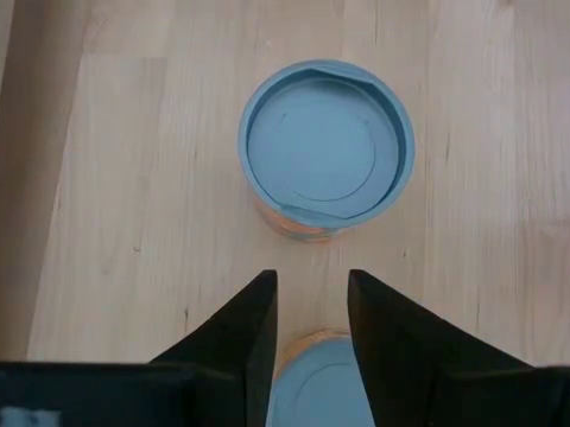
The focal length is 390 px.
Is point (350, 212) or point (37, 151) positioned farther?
point (37, 151)

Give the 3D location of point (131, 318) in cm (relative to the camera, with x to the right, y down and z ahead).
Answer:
(-7.4, 5.0, 18.1)

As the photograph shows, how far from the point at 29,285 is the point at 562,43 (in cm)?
30.8

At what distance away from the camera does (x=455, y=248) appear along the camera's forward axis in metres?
0.193

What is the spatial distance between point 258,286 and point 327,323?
102 millimetres

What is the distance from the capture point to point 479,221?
0.644 ft

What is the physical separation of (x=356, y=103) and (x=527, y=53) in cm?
13.0

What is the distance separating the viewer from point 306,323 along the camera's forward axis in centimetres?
18.4

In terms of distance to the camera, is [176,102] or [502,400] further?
[176,102]

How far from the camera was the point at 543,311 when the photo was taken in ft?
0.622

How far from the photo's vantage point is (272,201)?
0.140 metres

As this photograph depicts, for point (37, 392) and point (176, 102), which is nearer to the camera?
point (37, 392)

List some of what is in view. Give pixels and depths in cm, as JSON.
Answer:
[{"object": "can", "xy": [310, 378], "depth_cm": 15.7}]

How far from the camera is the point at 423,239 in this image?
0.635 ft

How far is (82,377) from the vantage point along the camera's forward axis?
0.035 m

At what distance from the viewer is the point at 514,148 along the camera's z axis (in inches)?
8.02

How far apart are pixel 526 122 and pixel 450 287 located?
0.098 m

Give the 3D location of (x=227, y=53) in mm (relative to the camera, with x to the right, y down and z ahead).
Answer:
(-31, -86, 206)
